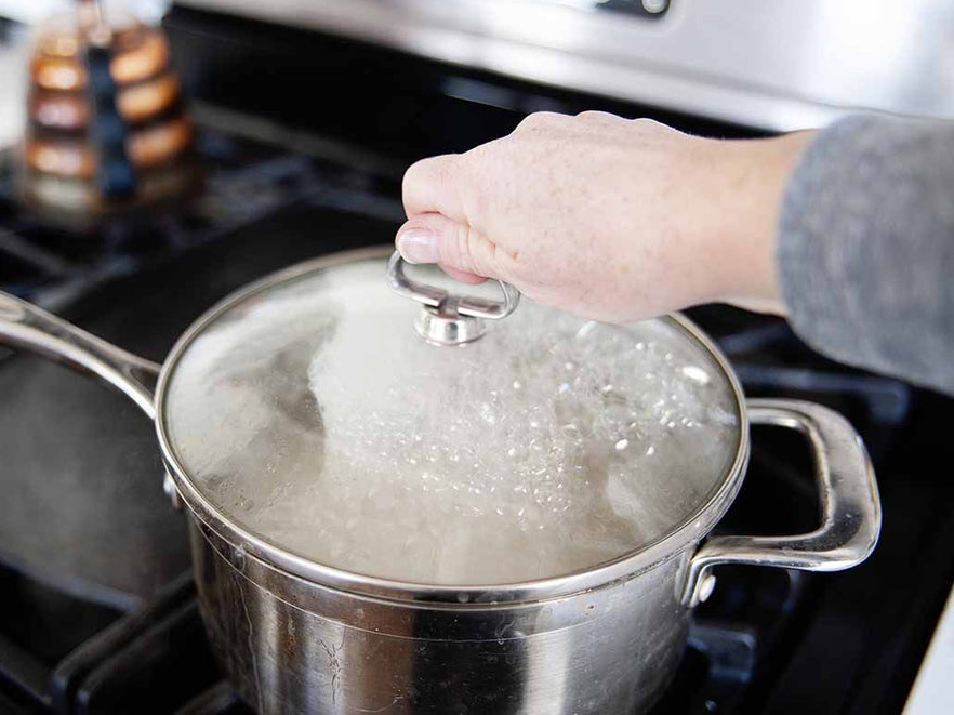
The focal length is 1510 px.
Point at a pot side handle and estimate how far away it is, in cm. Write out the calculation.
Position in the image: (834, 503)
Opposite edges: (692, 606), (859, 437)
Span in the image = sqrt((859 - 692)^2 + (606 - 437)^2) = 238 px
True span: about 8.4 cm
Depth = focal length * true span / span in the image = 1510 * 8.4 / 238 = 53.3 cm
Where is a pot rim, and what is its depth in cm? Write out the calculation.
Position in the image: (442, 592)
Opposite edges: (159, 441), (713, 526)
Span in the image = sqrt((713 - 159)^2 + (526 - 441)^2) = 560 px
True span: about 18.4 cm
Depth = focal length * true span / span in the image = 1510 * 18.4 / 560 = 49.6 cm
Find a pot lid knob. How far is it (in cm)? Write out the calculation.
Position in the image: (449, 307)
Opposite edges: (389, 287), (506, 315)
Span in the image = sqrt((506 - 389)^2 + (315 - 287)^2) = 120 px
True span: about 4.5 cm
Depth = focal length * true span / span in the image = 1510 * 4.5 / 120 = 56.6 cm
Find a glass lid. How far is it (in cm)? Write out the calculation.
Position in the image: (447, 429)
Opposite edges: (163, 407), (734, 451)
Span in the image = sqrt((734 - 163)^2 + (451 - 407)^2) = 573 px
True span: about 20.5 cm
Depth = focal length * true span / span in the image = 1510 * 20.5 / 573 = 54.0 cm
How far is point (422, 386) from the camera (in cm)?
55.3
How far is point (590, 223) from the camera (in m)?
0.492
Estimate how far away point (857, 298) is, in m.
0.439
